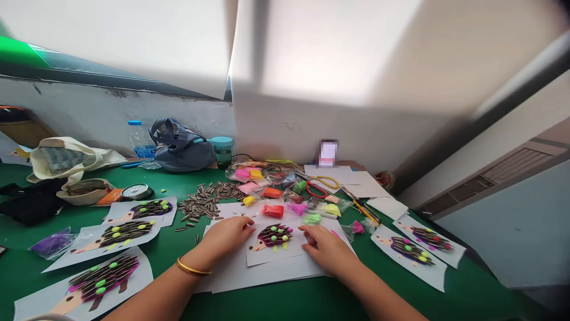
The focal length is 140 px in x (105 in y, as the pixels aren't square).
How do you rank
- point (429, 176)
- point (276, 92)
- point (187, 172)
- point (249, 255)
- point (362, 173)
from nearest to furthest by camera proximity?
1. point (249, 255)
2. point (276, 92)
3. point (187, 172)
4. point (362, 173)
5. point (429, 176)

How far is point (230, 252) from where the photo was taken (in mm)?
263

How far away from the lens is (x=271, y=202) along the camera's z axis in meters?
0.453

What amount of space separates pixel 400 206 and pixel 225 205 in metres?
0.590

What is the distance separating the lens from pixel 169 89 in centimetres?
44.0

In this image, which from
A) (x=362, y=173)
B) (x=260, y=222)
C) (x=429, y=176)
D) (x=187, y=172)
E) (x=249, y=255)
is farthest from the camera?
(x=429, y=176)

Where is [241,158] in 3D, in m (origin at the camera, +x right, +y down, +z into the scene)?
(-0.178, -0.030, 0.660)

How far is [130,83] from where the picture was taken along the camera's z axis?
0.415m

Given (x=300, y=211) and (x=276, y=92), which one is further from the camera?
(x=276, y=92)

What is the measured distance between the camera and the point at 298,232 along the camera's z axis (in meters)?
0.371

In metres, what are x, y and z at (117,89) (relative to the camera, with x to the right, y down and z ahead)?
(-0.490, -0.292, 0.428)

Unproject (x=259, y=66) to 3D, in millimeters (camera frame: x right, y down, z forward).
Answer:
(-56, -375, 414)

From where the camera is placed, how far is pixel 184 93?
45.5cm

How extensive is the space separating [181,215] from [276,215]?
261 mm

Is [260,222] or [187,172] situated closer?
[260,222]

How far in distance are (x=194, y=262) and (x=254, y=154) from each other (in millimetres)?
519

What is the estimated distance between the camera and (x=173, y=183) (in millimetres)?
485

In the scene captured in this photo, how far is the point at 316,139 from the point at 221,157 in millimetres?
413

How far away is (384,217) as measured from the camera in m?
0.458

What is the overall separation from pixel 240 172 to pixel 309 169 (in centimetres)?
31.5

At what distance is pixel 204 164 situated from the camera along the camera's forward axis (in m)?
0.575

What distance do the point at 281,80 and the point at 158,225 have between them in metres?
0.641

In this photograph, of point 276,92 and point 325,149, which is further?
point 325,149
